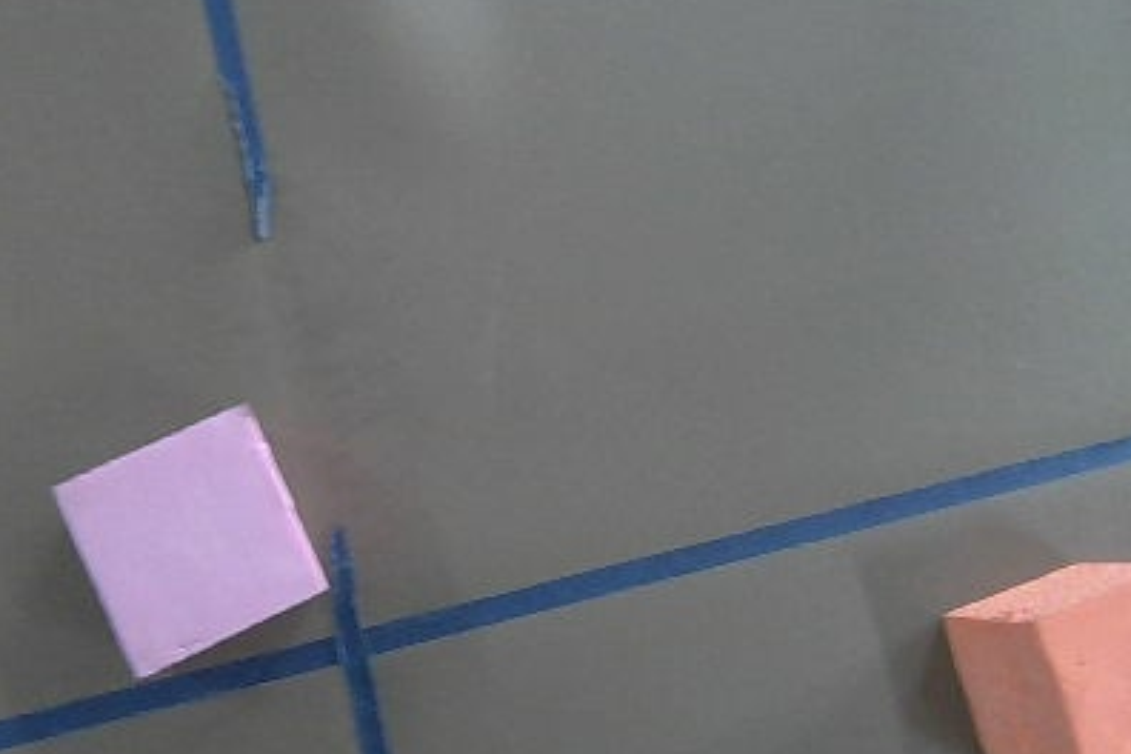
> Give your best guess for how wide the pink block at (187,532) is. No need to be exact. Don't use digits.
fifty-nine millimetres
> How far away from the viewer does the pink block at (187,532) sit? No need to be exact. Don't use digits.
three hundred eighty-two millimetres
